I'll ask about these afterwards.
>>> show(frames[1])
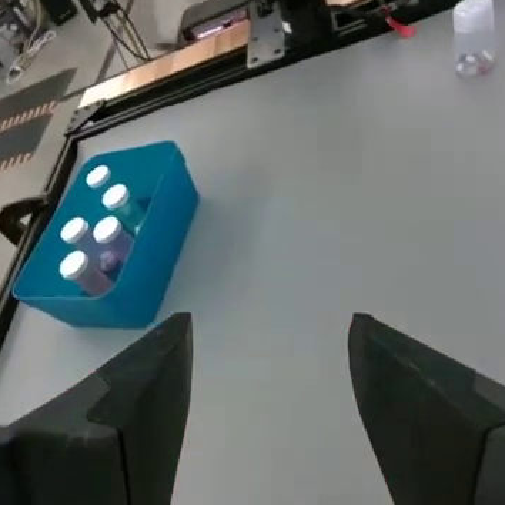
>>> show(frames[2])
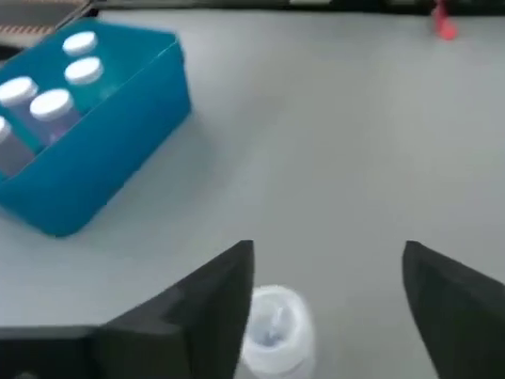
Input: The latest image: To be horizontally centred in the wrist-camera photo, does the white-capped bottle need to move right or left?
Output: Right.
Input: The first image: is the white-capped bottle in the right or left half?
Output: Right.
